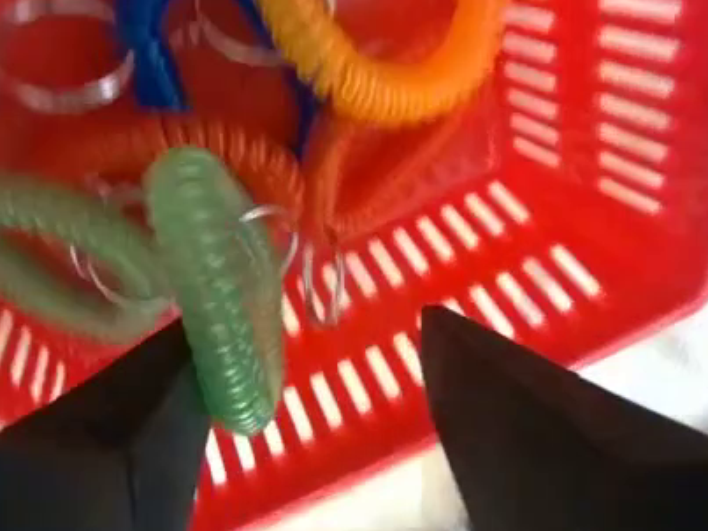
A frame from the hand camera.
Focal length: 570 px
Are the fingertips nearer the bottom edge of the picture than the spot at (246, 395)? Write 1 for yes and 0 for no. 0.
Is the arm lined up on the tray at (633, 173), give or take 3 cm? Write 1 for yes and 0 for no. 0
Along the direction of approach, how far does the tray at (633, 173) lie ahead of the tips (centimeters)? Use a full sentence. Along where the gripper points, the separation between its tips and the tray at (633, 173) is 1.4 cm.
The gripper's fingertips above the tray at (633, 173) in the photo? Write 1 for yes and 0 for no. 0.
